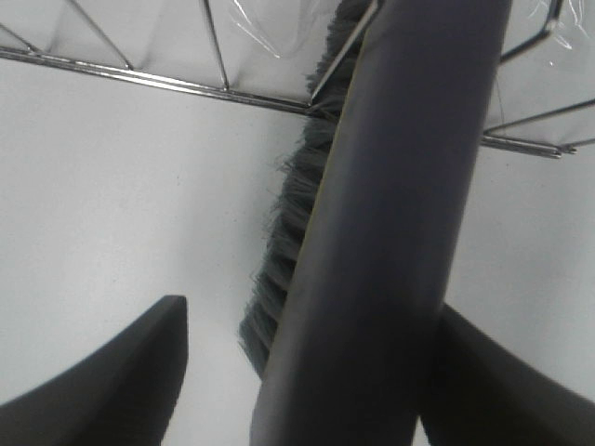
Q: Someone told to hand over the left one of the black bristles at x=287, y=233 and the handle at x=390, y=233, as seen in this photo, gives the black bristles at x=287, y=233. Was that wrong?
A: No.
Q: If the camera photo were rotated 180 degrees, which side of the black bristles at x=287, y=233 would the handle at x=390, y=233 appear on: right or left?
A: Left.
